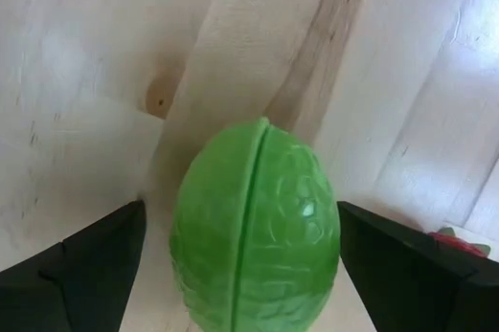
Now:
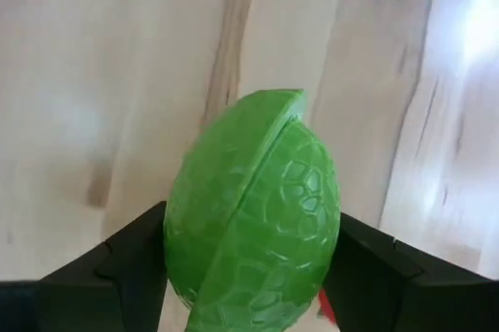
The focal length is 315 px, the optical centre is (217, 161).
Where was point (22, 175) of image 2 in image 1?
[58, 50]
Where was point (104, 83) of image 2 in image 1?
out of view
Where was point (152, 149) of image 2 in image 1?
[241, 47]
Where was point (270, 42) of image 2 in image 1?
out of view
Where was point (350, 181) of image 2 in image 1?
[462, 136]
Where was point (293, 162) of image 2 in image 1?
moved
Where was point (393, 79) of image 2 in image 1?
out of view
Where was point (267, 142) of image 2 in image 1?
moved
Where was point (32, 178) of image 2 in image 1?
[71, 56]
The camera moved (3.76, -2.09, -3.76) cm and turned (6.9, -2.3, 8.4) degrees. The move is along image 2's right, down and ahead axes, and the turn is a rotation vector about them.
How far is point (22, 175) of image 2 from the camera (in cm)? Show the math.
Match in image 1: (58, 50)
Lens distortion: small
With the camera's turn undone = (58, 50) rotated by (-6.9, 2.3, -8.4) degrees = (67, 115)
Parallax in y = 115 - 175 = -60 px
Pixels from centre = 115 - 161 = -46 px
Depth = (focal length · move down - pixels from centre · move ahead) / parallax = (315 · (-2.09) - (-46) · (-3.76)) / (-60) = (-658.35 - 172.96) / (-60) = -831.31 / (-60) = 13.9 cm
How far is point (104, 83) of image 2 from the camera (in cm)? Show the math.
Match in image 1: out of view, so can't triangulate
Depth ≈ 13.9 cm
